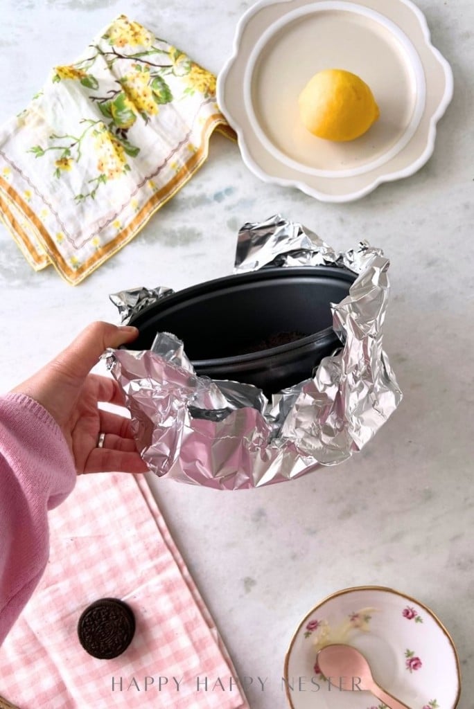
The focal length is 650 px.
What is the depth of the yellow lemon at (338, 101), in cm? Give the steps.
Endpoints: (298, 108), (378, 108)
Physical span ≈ 9.1 cm
Span in pixels = 378 - 298 = 80 px
Depth = focal length × physical span / span in pixels = 650 × 9.1 / 80 = 73.9 cm
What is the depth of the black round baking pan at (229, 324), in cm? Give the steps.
Endpoints: (130, 344), (341, 344)
Physical span ≈ 21.0 cm
Span in pixels = 341 - 130 = 211 px
Depth = focal length × physical span / span in pixels = 650 × 21.0 / 211 = 64.7 cm
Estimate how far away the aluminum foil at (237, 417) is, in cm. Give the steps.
Endpoints: (104, 357), (388, 357)
Physical span ≈ 24.6 cm
Span in pixels = 388 - 104 = 284 px
Depth = focal length × physical span / span in pixels = 650 × 24.6 / 284 = 56.3 cm
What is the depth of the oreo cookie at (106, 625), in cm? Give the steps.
Endpoints: (106, 597), (106, 660)
Physical span ≈ 6.8 cm
Span in pixels = 660 - 597 = 63 px
Depth = focal length × physical span / span in pixels = 650 × 6.8 / 63 = 70.2 cm
